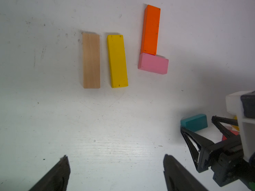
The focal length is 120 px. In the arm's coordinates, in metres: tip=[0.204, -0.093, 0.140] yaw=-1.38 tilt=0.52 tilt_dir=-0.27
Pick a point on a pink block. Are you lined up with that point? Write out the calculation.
Pink block: at (153, 63)
Where the gripper would land: (102, 124)
Gap right in the image ≈ 0.097 m
Gap up in the image ≈ 0.109 m
Image right, in the arm's axes = (cos(yaw), sin(yaw)) = (cos(-1.38), sin(-1.38)) = (0.190, -0.982)
Image up, in the arm's axes = (-sin(yaw), cos(yaw)) = (0.982, 0.190)
Move = gap right · image right + gap up · image up = 0.097 · (0.190, -0.982) + 0.109 · (0.982, 0.190) = (0.125, -0.075) m
Target = tip + move = (0.204, -0.093) + (0.125, -0.075) = (0.329, -0.168) m
Distance to move = √(0.125² + (-0.075)²) = 0.146 m
Lined up (within 0.02 m)? 0.146 ≥ 0.02, so no
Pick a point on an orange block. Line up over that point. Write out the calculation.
Orange block: at (150, 29)
Where the gripper would land: (102, 124)
Gap right in the image ≈ 0.092 m
Gap up in the image ≈ 0.172 m
Image right, in the arm's axes = (cos(yaw), sin(yaw)) = (cos(-1.38), sin(-1.38)) = (0.190, -0.982)
Image up, in the arm's axes = (-sin(yaw), cos(yaw)) = (0.982, 0.190)
Move = gap right · image right + gap up · image up = 0.092 · (0.190, -0.982) + 0.172 · (0.982, 0.190) = (0.186, -0.058) m
Target = tip + move = (0.204, -0.093) + (0.186, -0.058) = (0.390, -0.151) m
Distance to move = √(0.186² + (-0.058)²) = 0.195 m
Lined up to begin with (within 0.02 m)? 0.195 ≥ 0.02, so no
